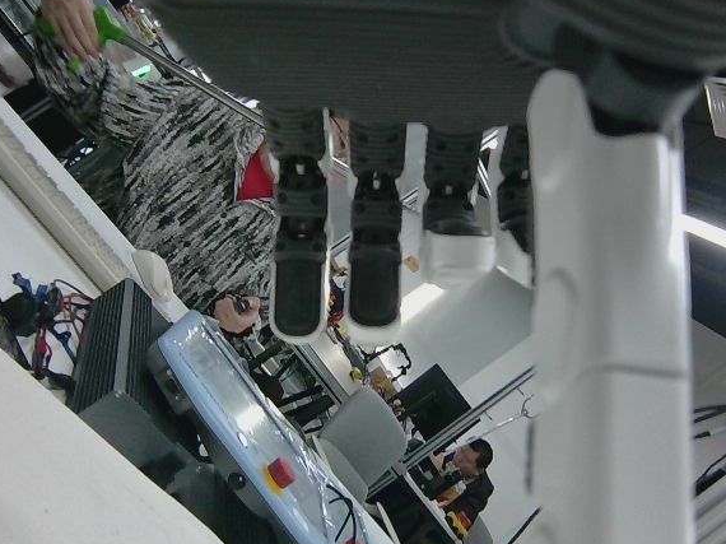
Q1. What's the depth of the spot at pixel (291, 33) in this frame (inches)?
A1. About 3.1 in from the camera.

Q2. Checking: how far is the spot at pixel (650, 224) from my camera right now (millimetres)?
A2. Estimated at 63 mm.

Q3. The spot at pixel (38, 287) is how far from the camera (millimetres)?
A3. Looks like 635 mm.

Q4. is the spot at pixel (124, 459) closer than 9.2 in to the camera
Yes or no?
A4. No

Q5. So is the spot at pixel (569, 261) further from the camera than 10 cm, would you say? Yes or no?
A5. No

